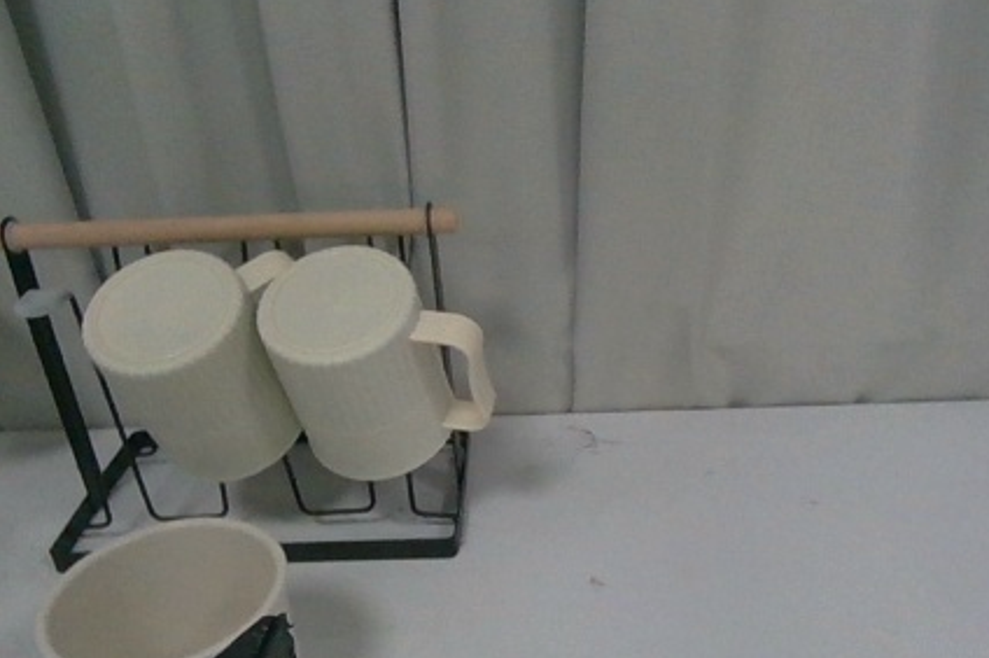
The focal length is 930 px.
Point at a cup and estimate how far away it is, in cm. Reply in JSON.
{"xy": [353, 341], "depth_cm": 41.3}
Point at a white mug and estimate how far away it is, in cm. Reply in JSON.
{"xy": [171, 337], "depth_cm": 41.6}
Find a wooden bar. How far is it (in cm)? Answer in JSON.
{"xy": [404, 220], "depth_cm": 48.0}
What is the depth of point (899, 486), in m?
0.564
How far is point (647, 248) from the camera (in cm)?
55.5
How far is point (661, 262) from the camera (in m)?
0.562
